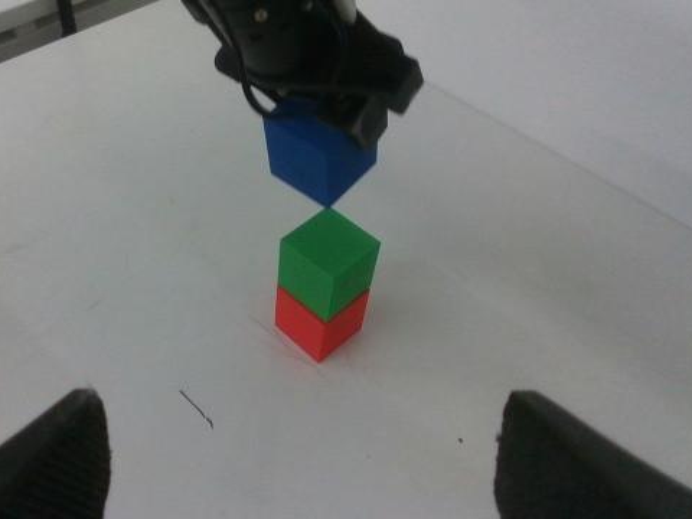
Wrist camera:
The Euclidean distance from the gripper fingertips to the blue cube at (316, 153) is 28 centimetres.
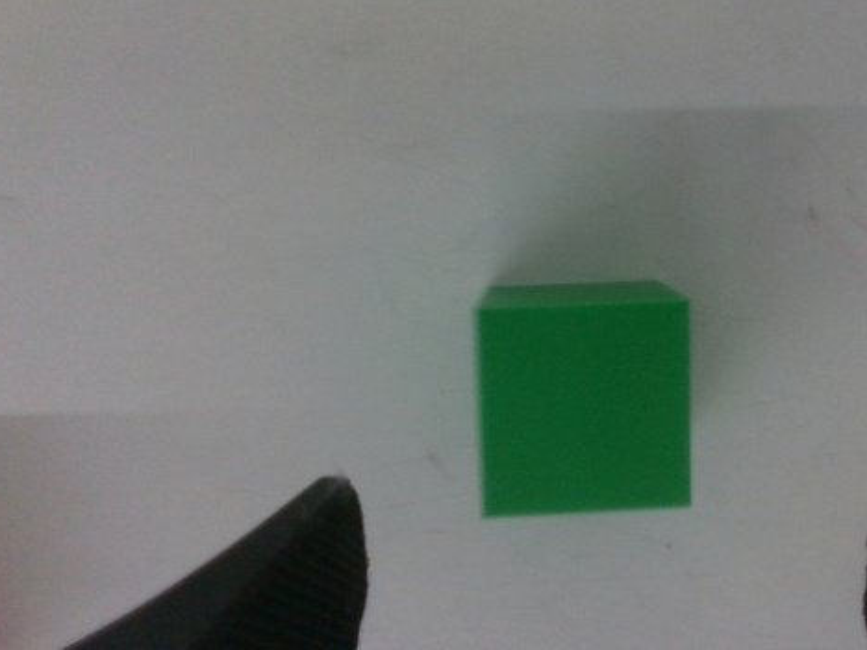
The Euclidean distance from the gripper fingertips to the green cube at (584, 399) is 8 centimetres.
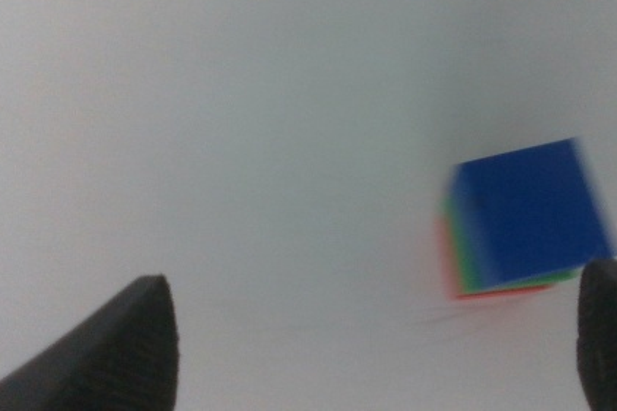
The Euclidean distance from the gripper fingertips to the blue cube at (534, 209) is 17 centimetres.
